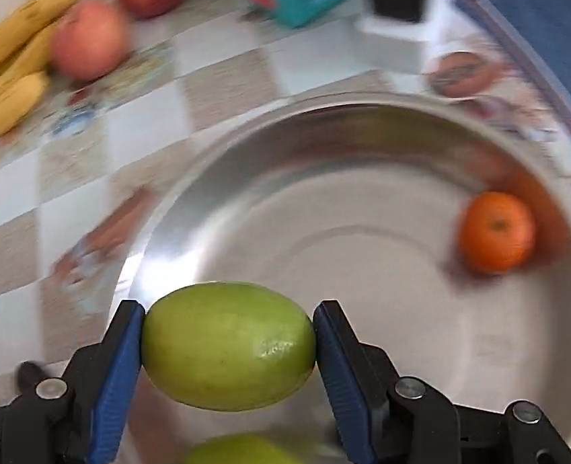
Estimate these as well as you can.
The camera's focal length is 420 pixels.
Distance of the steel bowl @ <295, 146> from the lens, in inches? Its depth is about 8.6 inches.
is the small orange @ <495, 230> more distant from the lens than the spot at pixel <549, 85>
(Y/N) N
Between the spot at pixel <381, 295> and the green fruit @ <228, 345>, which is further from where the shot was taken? My answer is the spot at pixel <381, 295>.
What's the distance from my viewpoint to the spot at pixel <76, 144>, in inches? 11.3 inches or so.
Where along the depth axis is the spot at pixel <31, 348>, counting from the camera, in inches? Its depth is about 8.9 inches.
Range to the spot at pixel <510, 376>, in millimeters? 164 millimeters from the camera.
